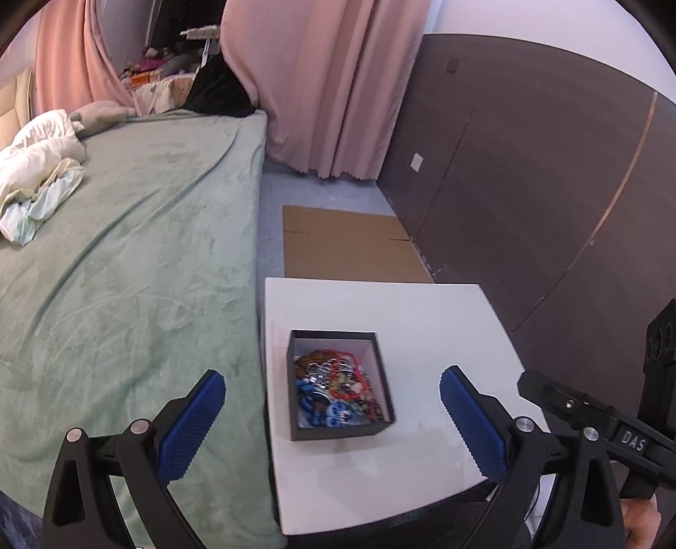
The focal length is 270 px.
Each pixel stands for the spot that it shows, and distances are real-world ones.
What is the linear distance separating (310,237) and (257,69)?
974 mm

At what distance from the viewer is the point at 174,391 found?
0.850ft

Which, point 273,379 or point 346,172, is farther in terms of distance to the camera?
point 346,172

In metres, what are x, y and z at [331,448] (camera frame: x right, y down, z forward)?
(-0.007, 0.195, 0.261)

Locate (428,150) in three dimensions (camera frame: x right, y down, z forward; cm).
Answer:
(47.7, -66.3, 127.9)

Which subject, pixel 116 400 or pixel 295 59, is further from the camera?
pixel 295 59

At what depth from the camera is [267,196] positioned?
58.41 inches

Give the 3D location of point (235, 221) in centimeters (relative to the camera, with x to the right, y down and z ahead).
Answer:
(-21.2, -11.2, 52.9)

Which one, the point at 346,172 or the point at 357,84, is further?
the point at 346,172

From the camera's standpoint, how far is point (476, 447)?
7.3 centimetres

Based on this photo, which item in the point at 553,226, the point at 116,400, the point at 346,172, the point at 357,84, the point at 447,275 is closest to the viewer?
the point at 116,400

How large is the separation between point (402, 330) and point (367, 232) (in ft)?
3.470

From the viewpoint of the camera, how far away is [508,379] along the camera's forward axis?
38.1 centimetres

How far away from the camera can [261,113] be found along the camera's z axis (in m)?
1.247

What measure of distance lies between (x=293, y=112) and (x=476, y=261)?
1.285 meters

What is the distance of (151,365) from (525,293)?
97.3 centimetres

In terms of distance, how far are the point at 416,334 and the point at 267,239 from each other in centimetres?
94.0

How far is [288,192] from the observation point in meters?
1.557

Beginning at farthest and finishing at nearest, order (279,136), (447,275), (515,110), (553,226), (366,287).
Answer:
(279,136), (447,275), (515,110), (553,226), (366,287)

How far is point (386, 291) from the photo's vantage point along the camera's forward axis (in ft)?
1.544

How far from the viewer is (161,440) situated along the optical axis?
0.197 ft

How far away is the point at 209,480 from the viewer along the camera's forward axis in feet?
0.655

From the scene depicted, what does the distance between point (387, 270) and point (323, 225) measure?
40.8cm
